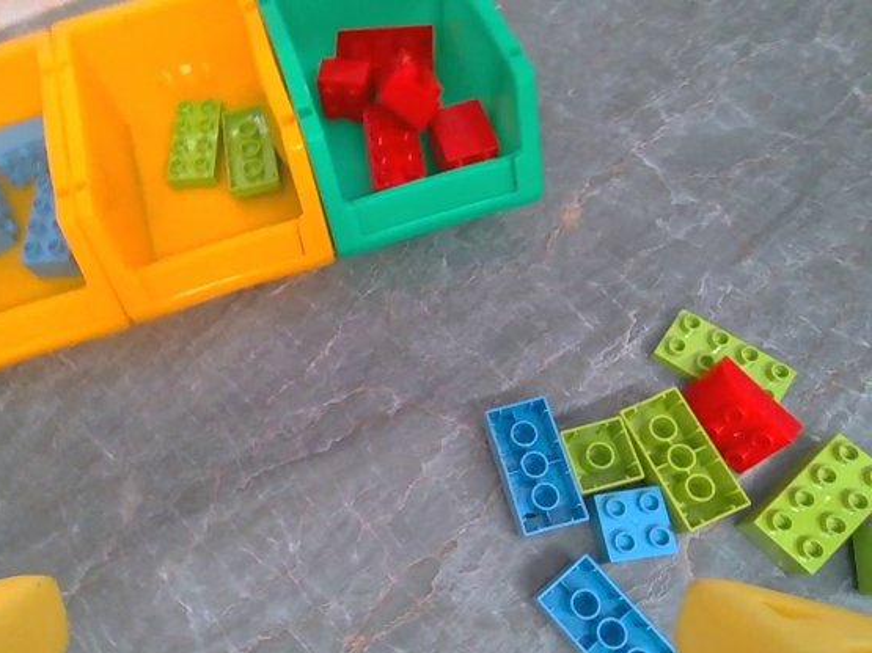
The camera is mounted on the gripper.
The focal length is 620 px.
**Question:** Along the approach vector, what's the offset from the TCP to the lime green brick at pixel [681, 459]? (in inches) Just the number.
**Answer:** 7.4

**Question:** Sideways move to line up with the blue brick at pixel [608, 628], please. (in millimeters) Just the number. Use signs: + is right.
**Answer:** +109

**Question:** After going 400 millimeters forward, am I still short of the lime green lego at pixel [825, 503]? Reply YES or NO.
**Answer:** NO

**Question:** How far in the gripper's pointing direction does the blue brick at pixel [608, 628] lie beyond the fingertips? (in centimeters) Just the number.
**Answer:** 13.4

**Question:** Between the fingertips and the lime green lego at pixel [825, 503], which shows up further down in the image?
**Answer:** the fingertips

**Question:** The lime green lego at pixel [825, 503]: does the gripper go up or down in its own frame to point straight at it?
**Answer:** down

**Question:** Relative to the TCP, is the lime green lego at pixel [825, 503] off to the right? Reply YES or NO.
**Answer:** YES

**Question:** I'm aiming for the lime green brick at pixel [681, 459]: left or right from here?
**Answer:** right

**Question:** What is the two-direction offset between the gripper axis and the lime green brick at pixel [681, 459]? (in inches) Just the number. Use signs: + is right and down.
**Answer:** (+6.0, +3.8)

